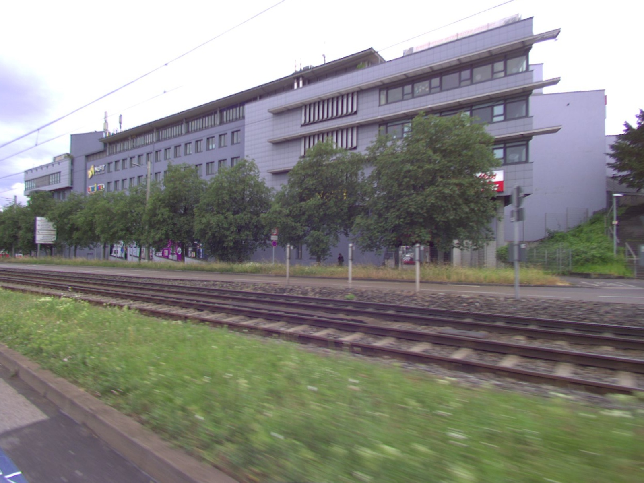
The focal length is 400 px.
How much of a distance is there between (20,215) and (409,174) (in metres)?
67.8

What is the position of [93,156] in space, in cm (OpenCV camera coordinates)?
(-4483, -1621, 7632)

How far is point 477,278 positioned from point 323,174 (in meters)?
13.0

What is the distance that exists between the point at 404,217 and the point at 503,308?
13939 mm

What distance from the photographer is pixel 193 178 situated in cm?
4194

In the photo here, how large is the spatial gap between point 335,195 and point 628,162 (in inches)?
1036

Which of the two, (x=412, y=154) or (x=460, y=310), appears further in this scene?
(x=412, y=154)

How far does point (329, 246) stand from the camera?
28.4 meters

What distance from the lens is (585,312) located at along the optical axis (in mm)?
9217

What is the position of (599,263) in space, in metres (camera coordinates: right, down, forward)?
(17.48, 1.32, 26.42)

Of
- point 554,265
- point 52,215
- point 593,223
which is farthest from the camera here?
point 52,215

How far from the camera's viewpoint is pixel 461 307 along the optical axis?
1055 cm

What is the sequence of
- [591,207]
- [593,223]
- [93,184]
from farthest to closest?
[93,184], [591,207], [593,223]

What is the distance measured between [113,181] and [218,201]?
48335 millimetres

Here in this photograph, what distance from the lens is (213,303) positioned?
11.2m

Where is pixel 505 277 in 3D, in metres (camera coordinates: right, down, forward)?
(9.35, 1.80, 21.09)

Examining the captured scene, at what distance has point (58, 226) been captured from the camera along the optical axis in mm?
53703

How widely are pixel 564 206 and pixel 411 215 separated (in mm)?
26267

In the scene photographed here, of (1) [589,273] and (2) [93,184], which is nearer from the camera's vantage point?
(1) [589,273]

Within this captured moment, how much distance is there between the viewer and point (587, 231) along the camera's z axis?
112ft

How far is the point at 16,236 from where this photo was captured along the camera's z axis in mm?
63149

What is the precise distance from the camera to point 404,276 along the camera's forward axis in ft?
76.3
